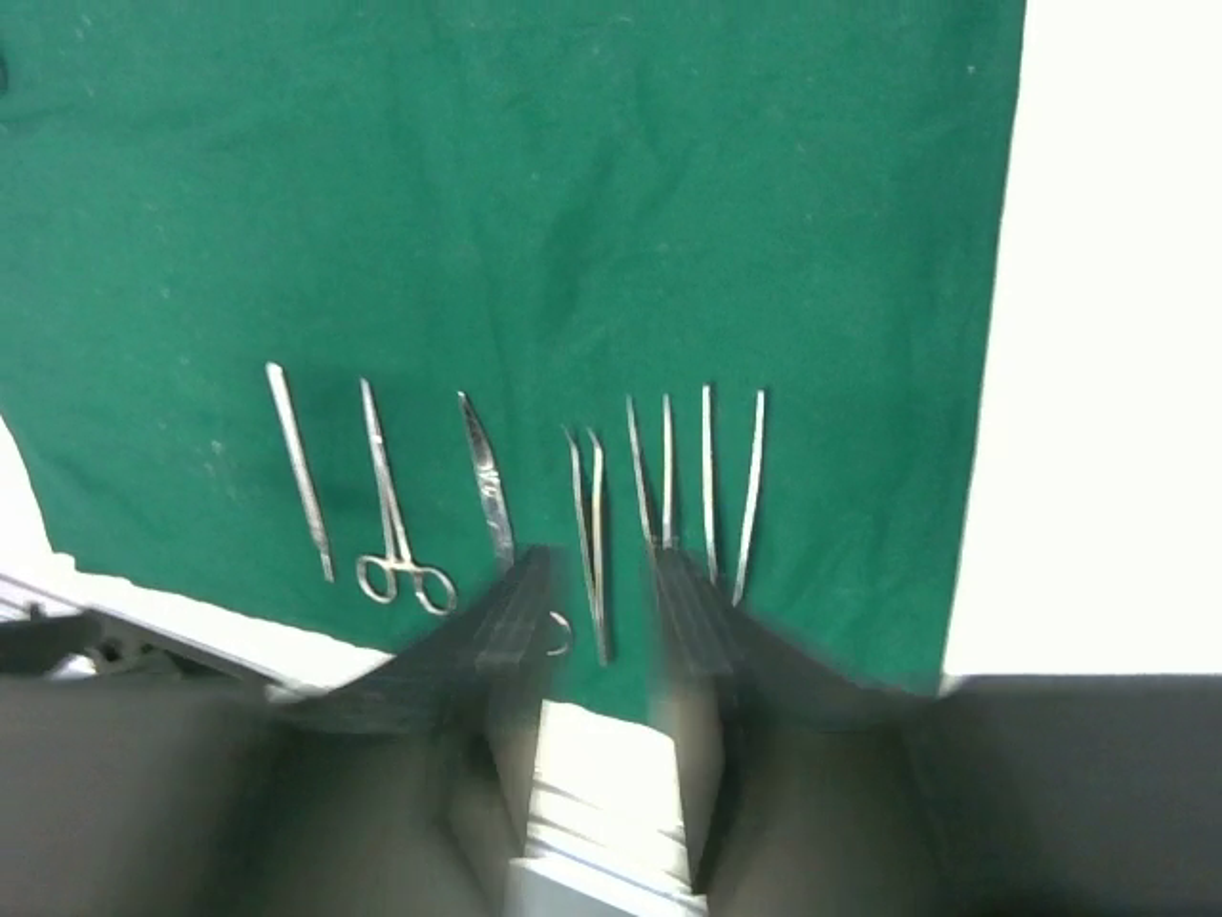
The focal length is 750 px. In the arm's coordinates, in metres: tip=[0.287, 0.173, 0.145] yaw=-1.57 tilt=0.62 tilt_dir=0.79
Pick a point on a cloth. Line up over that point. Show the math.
Cloth: at (554, 211)
Spot straight below the gripper: (777, 356)
Error right in the image ≈ -0.087 m
Error up in the image ≈ 0.042 m
Image right, in the arm's axes = (cos(yaw), sin(yaw)) = (cos(-1.57), sin(-1.57)) = (0.001, -1.000)
Image up, in the arm's axes = (-sin(yaw), cos(yaw)) = (1.000, 0.001)
Move = error right × image right + error up × image up = -0.087 × (0.001, -1.000) + 0.042 × (1.000, 0.001) = (0.042, 0.087) m
New position = tip + move = (0.287, 0.173) + (0.042, 0.087) = (0.329, 0.260) m
Distance to move = √(0.042² + 0.087²) = 0.097 m
Lined up to begin with (within 0.02 m)? 0.097 ≥ 0.02, so no
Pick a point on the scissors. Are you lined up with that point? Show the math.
Scissors: at (396, 562)
Spot straight below the gripper: (777, 356)
Error right in the image ≈ -0.186 m
Error up in the image ≈ -0.140 m
Image right, in the arm's axes = (cos(yaw), sin(yaw)) = (cos(-1.57), sin(-1.57)) = (0.001, -1.000)
Image up, in the arm's axes = (-sin(yaw), cos(yaw)) = (1.000, 0.001)
Move = error right × image right + error up × image up = -0.186 × (0.001, -1.000) + (-0.140) × (1.000, 0.001) = (-0.140, 0.186) m
New position = tip + move = (0.287, 0.173) + (-0.140, 0.186) = (0.147, 0.359) m
Distance to move = √((-0.140)² + 0.186²) = 0.233 m
Lined up (within 0.02 m)? 0.233 ≥ 0.02, so no
